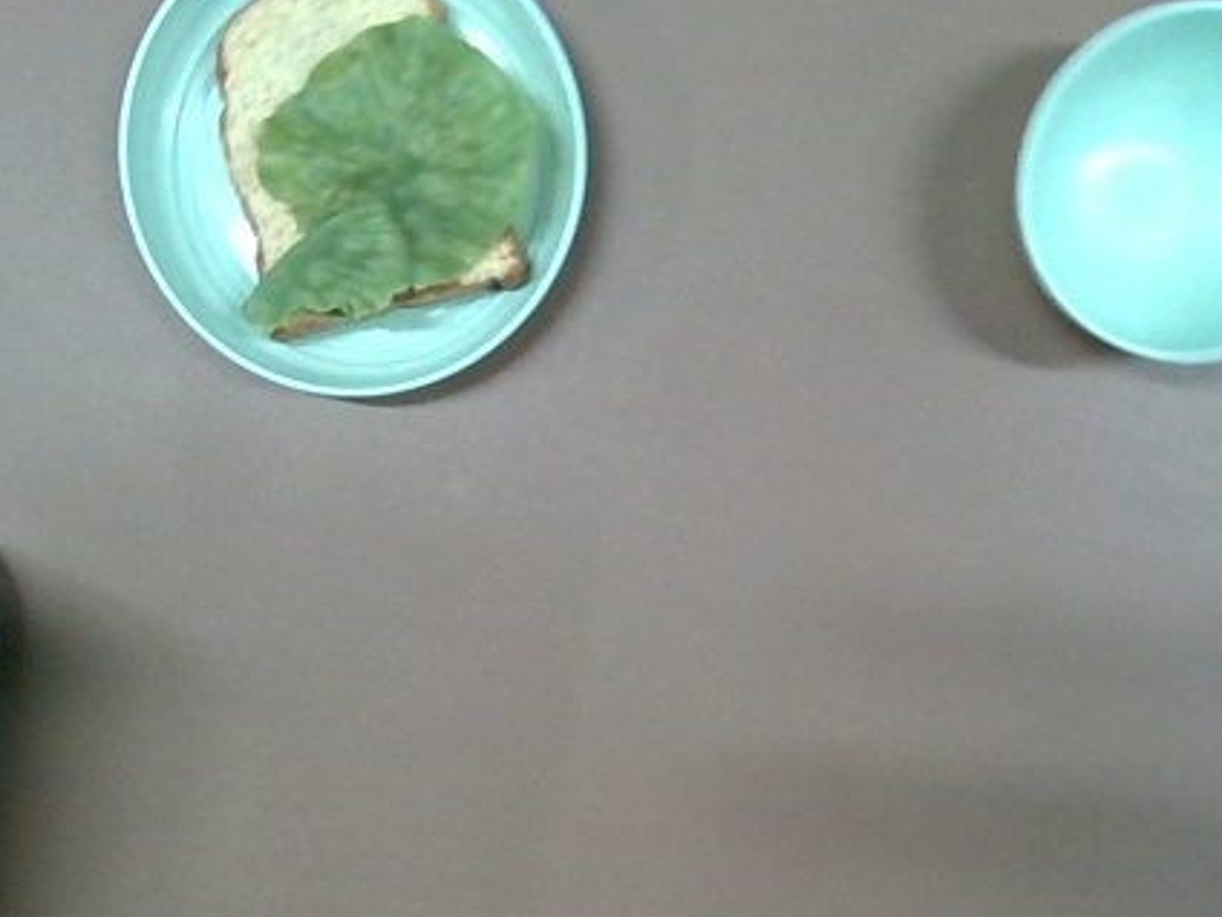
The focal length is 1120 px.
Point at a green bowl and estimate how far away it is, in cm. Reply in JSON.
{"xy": [1197, 180], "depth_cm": 46.8}
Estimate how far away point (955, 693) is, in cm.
51.3
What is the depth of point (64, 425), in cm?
51.3
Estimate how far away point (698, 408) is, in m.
0.50
